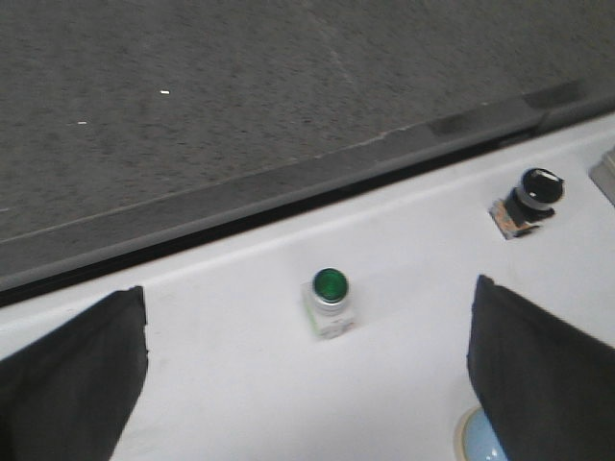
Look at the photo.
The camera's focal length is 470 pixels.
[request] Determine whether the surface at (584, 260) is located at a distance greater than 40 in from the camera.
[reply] No
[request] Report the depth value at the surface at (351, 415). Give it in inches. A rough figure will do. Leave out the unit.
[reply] 14
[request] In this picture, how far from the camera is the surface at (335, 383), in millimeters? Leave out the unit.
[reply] 360
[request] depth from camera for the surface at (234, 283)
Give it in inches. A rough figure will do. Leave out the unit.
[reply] 16
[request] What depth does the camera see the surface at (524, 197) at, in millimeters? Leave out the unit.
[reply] 391
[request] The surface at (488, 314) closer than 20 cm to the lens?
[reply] Yes
